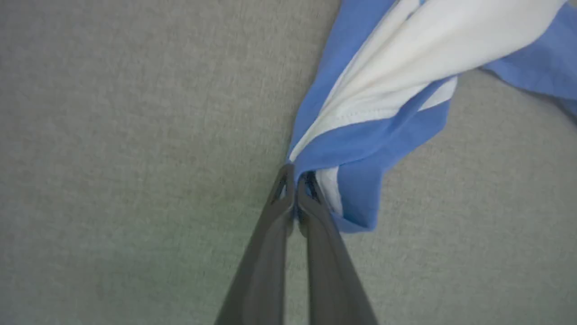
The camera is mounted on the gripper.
The actual distance between the point at <448, 254> and the point at <226, 232> is close to 149 mm.
The actual distance between the point at <526, 63> and the point at <440, 186> is close to 125 mm.
The actual distance between the point at <126, 243> and the point at <43, 97> is close to 88 mm.
Judging by eye, the point at <126, 243> is 115 mm from the camera.
The range from the camera to the point at <226, 232> is 125 mm.
For the point at <304, 23> versus the point at <526, 63>, the deeper object is the point at <526, 63>.
Depth-wise, of the point at <43, 97> and the point at <448, 254>, the nearer is the point at <43, 97>.
Relative to the camera, the point at <440, 186> sits at a depth of 150 mm.
